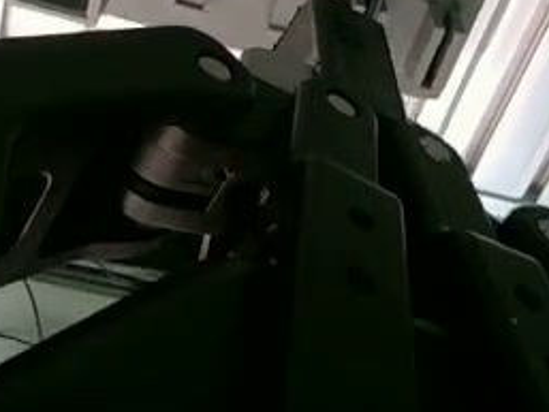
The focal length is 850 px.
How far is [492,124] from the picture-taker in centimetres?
42.0

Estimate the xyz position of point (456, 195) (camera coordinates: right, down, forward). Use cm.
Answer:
(2.6, -0.2, 12.3)

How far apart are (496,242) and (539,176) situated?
1.125 feet

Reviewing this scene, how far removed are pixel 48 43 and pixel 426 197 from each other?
55mm

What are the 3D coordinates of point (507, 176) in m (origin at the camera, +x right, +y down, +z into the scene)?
(0.120, -0.016, 0.439)

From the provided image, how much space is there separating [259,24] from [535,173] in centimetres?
16.6

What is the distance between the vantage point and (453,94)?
40.9cm

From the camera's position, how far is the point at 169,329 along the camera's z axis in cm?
8.1

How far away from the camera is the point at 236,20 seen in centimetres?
38.0

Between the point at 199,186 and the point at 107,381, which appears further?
the point at 199,186

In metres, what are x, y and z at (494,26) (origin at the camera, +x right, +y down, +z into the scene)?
(0.102, -0.083, 0.384)

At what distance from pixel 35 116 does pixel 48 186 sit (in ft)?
0.038

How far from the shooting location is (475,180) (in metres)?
0.440

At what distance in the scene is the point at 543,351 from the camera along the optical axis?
0.091 m

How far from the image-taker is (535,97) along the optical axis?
0.408 meters

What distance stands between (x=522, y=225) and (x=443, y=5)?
0.265 meters

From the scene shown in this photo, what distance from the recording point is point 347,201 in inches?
3.93

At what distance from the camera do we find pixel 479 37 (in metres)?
0.389

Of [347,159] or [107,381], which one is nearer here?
[107,381]

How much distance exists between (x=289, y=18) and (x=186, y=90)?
272 millimetres
